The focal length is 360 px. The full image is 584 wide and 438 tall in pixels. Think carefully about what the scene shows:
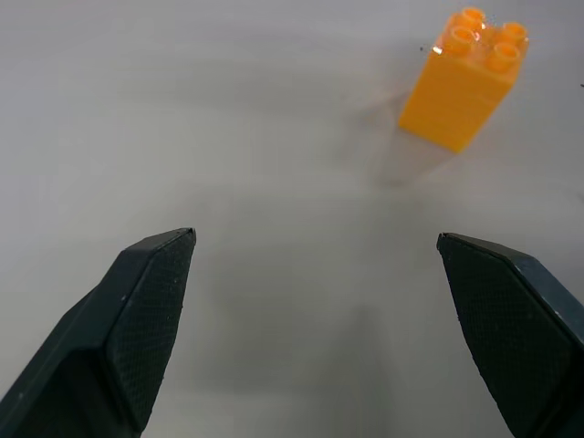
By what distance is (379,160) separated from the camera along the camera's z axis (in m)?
0.15

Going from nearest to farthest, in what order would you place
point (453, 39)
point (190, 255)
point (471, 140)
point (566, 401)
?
1. point (566, 401)
2. point (190, 255)
3. point (453, 39)
4. point (471, 140)

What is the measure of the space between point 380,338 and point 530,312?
4.8cm

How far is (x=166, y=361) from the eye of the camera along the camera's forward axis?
0.08m

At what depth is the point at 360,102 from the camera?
159 millimetres

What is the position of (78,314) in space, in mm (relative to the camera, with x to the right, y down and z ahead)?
(-37, 16, 61)

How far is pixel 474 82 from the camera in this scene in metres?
0.12

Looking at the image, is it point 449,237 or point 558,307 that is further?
point 449,237

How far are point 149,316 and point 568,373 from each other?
0.07m

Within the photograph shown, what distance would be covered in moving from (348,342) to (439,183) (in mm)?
76

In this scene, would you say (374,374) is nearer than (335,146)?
Yes

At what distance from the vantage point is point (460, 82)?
12.7 centimetres

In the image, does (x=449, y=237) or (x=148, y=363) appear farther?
(x=449, y=237)

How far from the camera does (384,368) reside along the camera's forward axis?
100 mm

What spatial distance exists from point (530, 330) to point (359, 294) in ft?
0.17

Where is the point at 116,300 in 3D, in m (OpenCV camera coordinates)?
(-0.030, 0.014, 0.062)

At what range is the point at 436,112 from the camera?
0.14 metres

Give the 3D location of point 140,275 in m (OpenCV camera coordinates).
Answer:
(-0.028, 0.010, 0.067)

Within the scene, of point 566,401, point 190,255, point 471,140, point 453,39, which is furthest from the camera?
point 471,140

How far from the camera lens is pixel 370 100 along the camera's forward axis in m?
0.16

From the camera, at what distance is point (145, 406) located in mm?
68

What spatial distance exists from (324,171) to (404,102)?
0.178 ft
